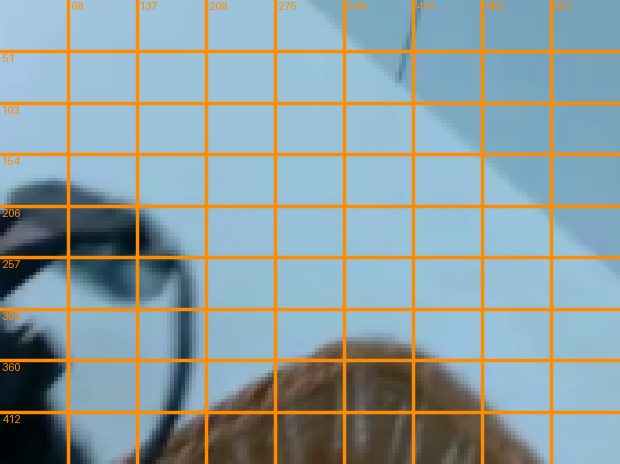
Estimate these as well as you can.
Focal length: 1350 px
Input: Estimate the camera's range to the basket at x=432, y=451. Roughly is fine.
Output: 606 millimetres
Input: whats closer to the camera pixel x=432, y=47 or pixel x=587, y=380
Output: pixel x=587, y=380
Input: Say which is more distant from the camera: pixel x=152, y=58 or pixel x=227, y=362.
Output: pixel x=152, y=58
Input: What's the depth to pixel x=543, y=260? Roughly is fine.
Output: 789 millimetres
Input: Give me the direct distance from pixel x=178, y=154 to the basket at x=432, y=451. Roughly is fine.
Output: 277 millimetres
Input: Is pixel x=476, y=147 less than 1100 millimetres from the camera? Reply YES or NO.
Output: YES
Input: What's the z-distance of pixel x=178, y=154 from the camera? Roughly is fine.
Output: 802 millimetres
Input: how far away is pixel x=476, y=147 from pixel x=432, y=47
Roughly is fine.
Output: 70 millimetres
